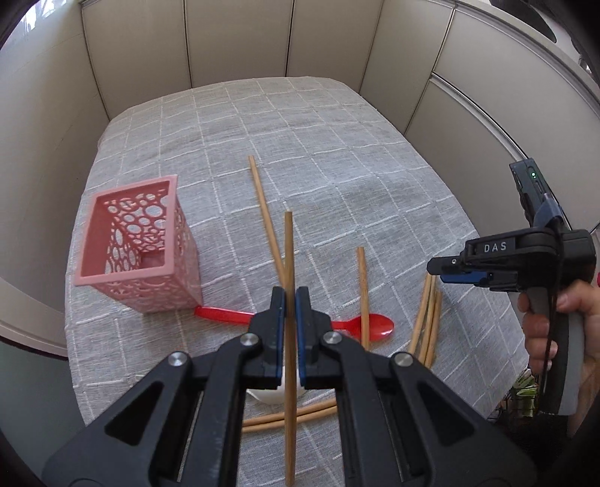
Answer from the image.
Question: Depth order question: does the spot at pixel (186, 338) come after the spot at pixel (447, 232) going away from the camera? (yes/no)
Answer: No

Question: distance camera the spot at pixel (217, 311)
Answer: Roughly 18.6 centimetres

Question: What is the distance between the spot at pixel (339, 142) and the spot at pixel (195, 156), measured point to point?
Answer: Roughly 21.9 centimetres

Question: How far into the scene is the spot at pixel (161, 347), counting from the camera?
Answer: Roughly 16.6 centimetres

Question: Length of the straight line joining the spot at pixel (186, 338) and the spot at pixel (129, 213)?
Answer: Roughly 11.6 centimetres

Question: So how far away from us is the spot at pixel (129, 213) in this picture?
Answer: Roughly 15.2 centimetres

